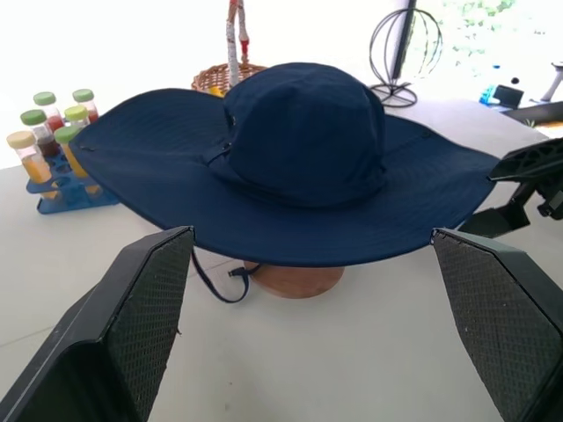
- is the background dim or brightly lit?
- brightly lit, a bit washed out
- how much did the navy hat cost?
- can't tell from the photo
- Can you see whether pixel (161,236) or the cap @ (300,141) is farther from the camera? Answer in a sentence.
- The more distant is the cap @ (300,141).
- Guess how far pixel (404,95) is from the lens. (in inches) Tell me briefly.
- 33.4 in.
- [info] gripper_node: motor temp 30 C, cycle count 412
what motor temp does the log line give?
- 30 C
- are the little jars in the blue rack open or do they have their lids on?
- they have their lids on.
- What's the z-distance of pixel (253,281) from the camera (inches)? Tell me briefly.
- Around 16.0 in.
